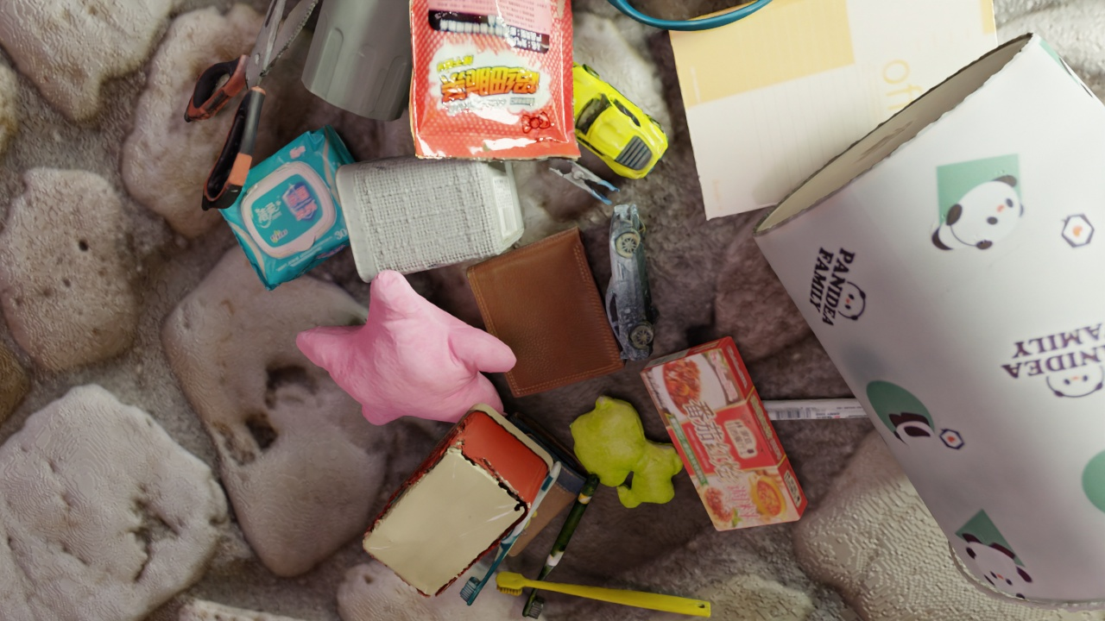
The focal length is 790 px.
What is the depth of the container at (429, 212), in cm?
61.3
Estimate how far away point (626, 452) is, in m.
0.647
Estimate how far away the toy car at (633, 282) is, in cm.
60.7
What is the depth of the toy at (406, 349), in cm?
65.9
